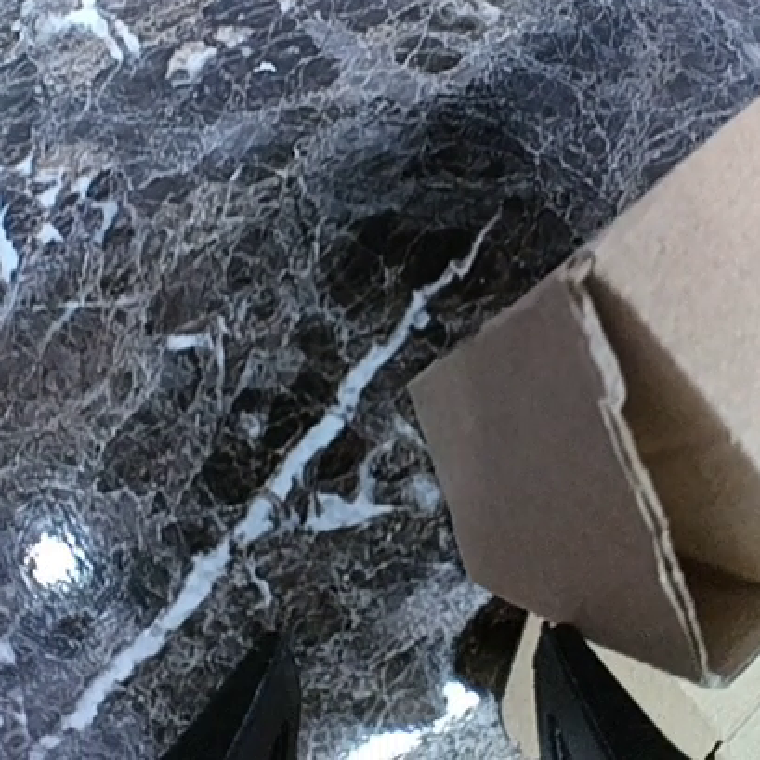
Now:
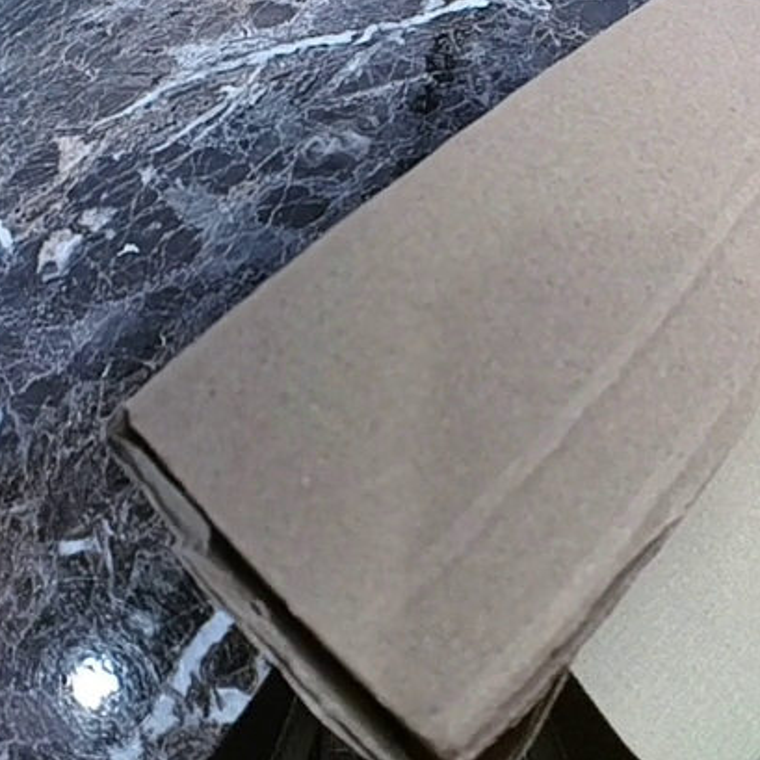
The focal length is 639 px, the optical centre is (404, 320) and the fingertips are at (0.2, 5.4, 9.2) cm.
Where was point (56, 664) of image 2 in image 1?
[147, 463]
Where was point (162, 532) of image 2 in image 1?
[280, 333]
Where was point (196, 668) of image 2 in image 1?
[299, 471]
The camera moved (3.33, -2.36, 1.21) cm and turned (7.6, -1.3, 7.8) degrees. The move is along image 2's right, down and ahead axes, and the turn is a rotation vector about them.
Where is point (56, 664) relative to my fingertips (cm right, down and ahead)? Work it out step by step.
Match in image 1: (147, 463)
Lens distortion: too large to triangulate
Depth: about 12.4 cm
Right of the camera: about -8.5 cm
Down from the camera: about 8.4 cm
From the fingertips = (right, down, depth) - fingertips = (-8.5, 8.4, 12.4) - (0.2, 5.4, 9.2) = (-8.7, 3.0, 3.2) cm
If I closed now, would that point be between the fingertips? no
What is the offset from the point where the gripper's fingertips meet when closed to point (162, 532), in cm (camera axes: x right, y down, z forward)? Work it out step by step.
Match in image 1: (280, 333)
Lens distortion: too large to triangulate
Depth: about 14.0 cm
Right of the camera: about -5.8 cm
Down from the camera: about 5.1 cm
From the fingertips = (right, down, depth) - fingertips = (-5.8, 5.1, 14.0) - (0.2, 5.4, 9.2) = (-6.0, -0.3, 4.8) cm
If I closed now, would that point be between the fingertips? no
